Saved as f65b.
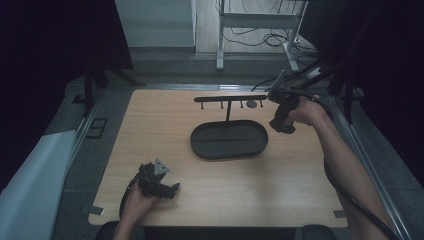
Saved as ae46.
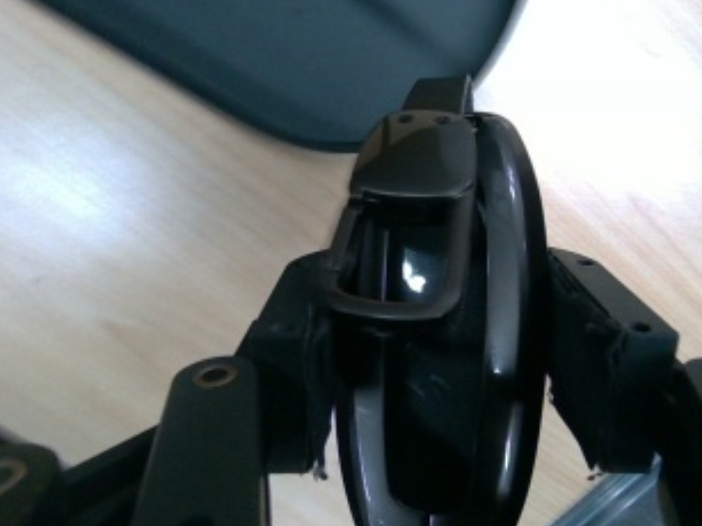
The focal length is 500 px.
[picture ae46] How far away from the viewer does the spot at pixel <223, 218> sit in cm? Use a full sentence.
The spot at pixel <223, 218> has a depth from the camera of 26.0 centimeters.
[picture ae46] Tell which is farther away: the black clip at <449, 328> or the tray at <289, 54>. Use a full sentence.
From the camera's viewpoint, the farther of the black clip at <449, 328> and the tray at <289, 54> is the tray.
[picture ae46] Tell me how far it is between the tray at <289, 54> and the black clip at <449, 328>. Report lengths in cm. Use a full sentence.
The 3D distance between the tray at <289, 54> and the black clip at <449, 328> comes to 18.9 centimeters.
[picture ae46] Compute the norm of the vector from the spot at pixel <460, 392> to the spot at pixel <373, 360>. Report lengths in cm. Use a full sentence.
The distance separating the spot at pixel <460, 392> and the spot at pixel <373, 360> is roughly 1.6 centimeters.
